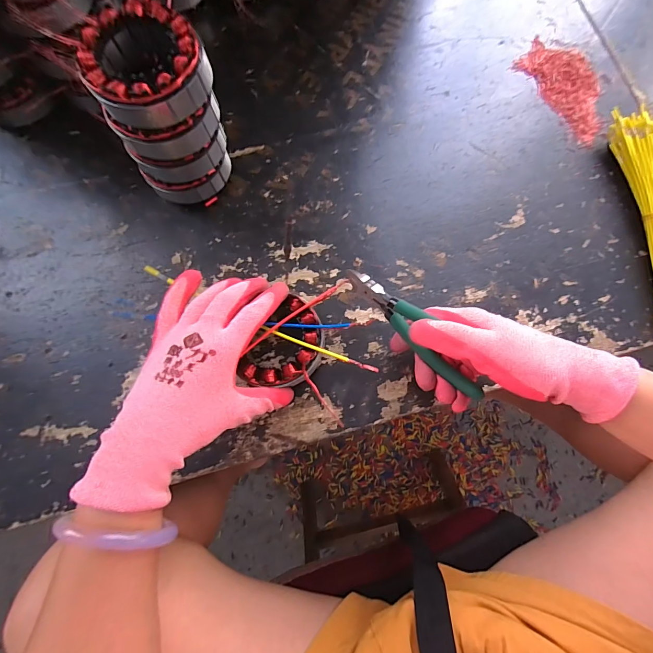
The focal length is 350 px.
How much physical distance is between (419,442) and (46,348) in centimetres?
74.2

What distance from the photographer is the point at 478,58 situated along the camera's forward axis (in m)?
0.41

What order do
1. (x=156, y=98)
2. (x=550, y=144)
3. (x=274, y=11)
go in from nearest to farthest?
(x=156, y=98) → (x=550, y=144) → (x=274, y=11)

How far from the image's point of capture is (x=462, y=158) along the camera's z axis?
0.38m

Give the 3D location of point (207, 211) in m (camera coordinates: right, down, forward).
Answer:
(-0.129, -0.128, 0.390)

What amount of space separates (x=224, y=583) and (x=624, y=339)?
0.45 metres

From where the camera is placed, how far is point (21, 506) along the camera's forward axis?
32.6cm

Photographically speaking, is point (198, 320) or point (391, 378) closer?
point (198, 320)

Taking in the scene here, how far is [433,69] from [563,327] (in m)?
0.35

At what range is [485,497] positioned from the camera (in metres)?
0.80

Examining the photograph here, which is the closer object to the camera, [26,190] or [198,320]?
[198,320]

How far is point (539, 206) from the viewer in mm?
363

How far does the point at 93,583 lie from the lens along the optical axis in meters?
0.21

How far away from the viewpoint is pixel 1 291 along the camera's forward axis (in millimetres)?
374

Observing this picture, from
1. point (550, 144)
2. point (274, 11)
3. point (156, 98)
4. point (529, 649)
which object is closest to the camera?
point (156, 98)

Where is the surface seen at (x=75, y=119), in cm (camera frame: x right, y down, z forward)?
(-28.3, -23.6, 40.8)

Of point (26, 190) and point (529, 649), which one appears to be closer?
point (529, 649)

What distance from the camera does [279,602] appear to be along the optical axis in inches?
14.38

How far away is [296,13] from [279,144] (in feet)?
0.68

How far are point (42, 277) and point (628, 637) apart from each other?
2.156ft

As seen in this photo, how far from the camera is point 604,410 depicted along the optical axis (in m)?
0.22

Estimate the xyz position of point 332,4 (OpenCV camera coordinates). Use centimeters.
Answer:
(0.9, -42.4, 44.5)

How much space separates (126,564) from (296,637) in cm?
21.6
